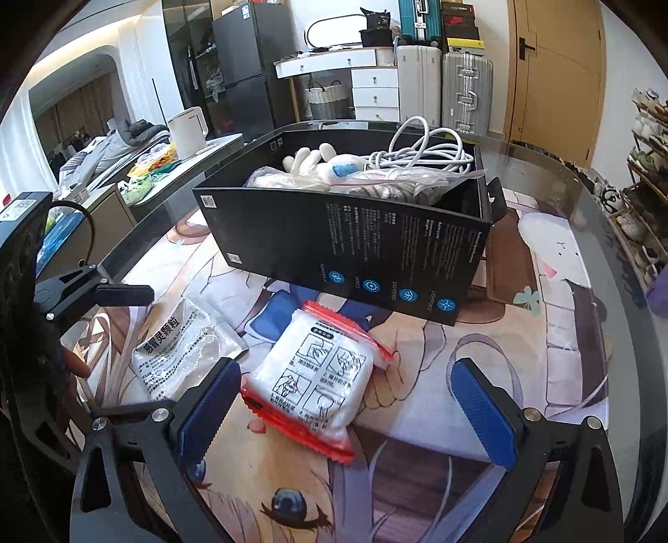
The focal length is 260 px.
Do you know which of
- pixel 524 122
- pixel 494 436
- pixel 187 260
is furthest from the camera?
pixel 524 122

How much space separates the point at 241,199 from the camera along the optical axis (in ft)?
0.431

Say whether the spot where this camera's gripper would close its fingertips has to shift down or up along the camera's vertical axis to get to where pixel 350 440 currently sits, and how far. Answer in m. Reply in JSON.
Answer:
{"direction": "down", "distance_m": 0.035}

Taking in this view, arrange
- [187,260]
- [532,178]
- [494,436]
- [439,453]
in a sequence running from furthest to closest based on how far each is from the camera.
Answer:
[532,178]
[187,260]
[439,453]
[494,436]

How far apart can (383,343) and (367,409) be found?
0.039 meters

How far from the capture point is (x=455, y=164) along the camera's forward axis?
14.1 cm

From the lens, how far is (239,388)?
4.04 inches

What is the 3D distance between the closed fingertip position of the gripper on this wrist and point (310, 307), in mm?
34

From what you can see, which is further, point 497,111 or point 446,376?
point 497,111

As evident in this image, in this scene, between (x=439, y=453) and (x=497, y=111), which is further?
(x=497, y=111)

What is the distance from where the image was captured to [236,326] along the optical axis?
0.516 ft

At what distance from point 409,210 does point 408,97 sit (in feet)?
6.168

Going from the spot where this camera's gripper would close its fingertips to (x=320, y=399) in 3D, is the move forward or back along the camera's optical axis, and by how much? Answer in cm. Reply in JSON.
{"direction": "back", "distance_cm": 2.9}

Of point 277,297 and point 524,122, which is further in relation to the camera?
point 524,122

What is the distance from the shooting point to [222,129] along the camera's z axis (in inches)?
83.57

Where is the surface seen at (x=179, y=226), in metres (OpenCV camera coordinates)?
(-0.202, -0.076, 0.257)

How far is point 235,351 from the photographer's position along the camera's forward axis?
0.140 metres

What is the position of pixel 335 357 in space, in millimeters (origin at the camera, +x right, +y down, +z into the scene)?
(-5, 30, 113)

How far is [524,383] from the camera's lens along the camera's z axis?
0.370 ft

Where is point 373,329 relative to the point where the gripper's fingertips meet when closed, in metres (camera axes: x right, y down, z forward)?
(0.015, -0.013, 0.019)

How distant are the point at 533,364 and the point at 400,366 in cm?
8.5

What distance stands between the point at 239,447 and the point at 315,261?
0.113 metres

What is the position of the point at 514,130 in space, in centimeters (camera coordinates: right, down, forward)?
(145.9, -138.3, 154.8)

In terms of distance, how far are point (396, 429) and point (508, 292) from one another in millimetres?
121

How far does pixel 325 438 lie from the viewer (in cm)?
9.4

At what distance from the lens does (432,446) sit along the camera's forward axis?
0.101 meters

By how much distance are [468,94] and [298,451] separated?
6.299 feet
